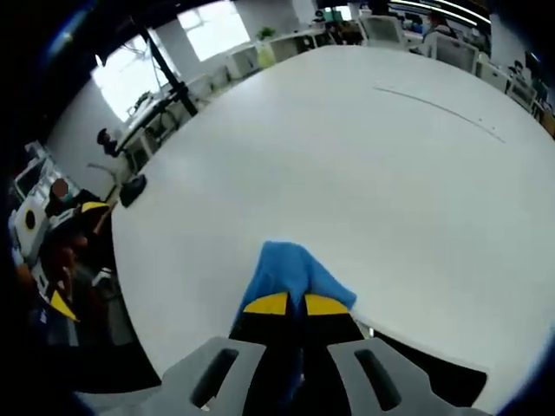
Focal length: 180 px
Find which of the surface at (314, 115) and the surface at (218, 136) lies farther from the camera. Tell me briefly.
=> The surface at (218, 136) is deeper.
How far from the camera would you say the surface at (381, 137) is (centimeters)? Tell me briefly.
=> 19.9 centimetres.
Depth of the surface at (284, 70) from the viewer (centimeters)? Tell me briefly.
=> Somewhere near 47.1 centimetres.
distance camera the surface at (285, 252)
(in centimeters) Tell me briefly.
=> It's roughly 12.7 centimetres from the lens.
